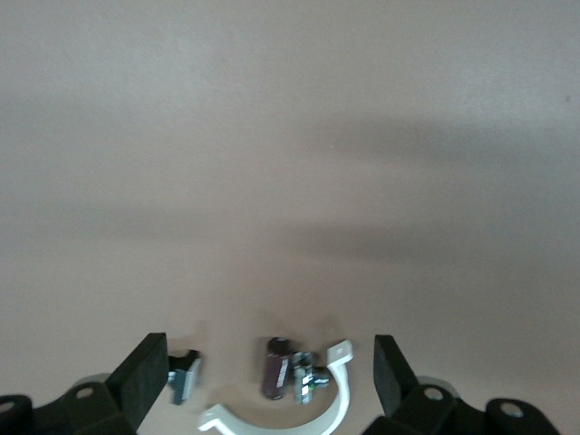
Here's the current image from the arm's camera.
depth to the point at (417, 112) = 30.3 cm
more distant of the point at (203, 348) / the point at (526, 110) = the point at (203, 348)
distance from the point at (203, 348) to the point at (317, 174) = 23.0 cm
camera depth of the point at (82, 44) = 28.8 cm
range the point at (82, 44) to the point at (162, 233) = 17.4 cm
